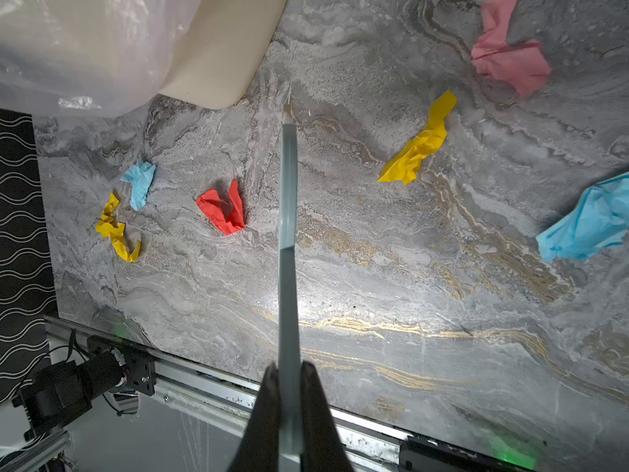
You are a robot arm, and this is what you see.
Figure out whether the surface at [452, 48] or the surface at [274, 139] is nearer the camera. It looks like the surface at [452, 48] is nearer.
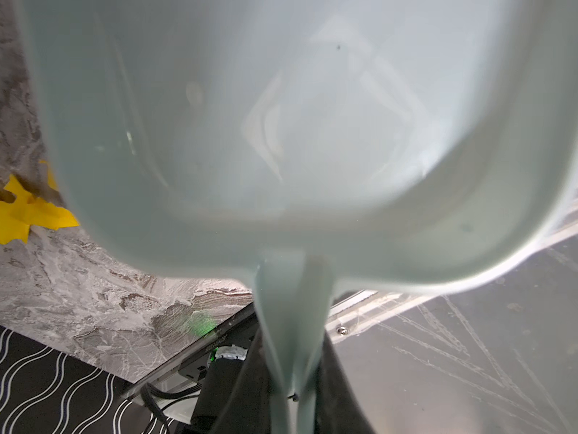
Figure out whether the surface at [425, 387] or the surface at [55, 222] is nearer the camera. It looks like the surface at [55, 222] is nearer.
